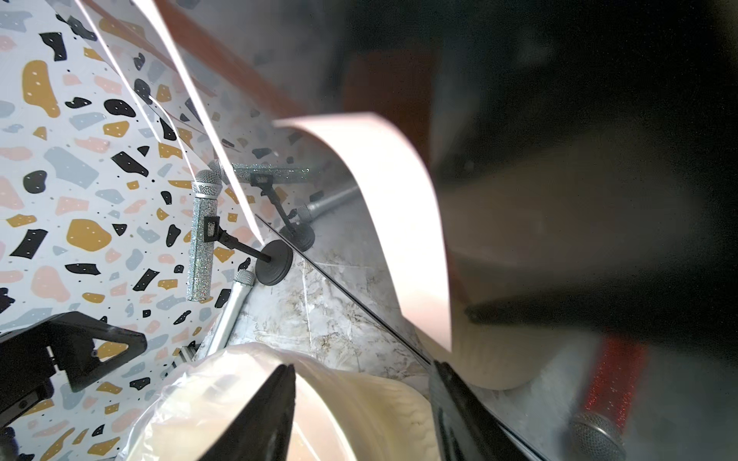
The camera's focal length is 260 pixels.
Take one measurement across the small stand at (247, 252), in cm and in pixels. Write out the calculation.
True size ≈ 20.0 cm
Endpoints: (203, 236), (289, 268)
Size in the image = √((289 - 203)² + (268 - 236)²) = 92 px
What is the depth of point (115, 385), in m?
0.609
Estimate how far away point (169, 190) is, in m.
0.579
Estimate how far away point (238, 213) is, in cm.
71.1
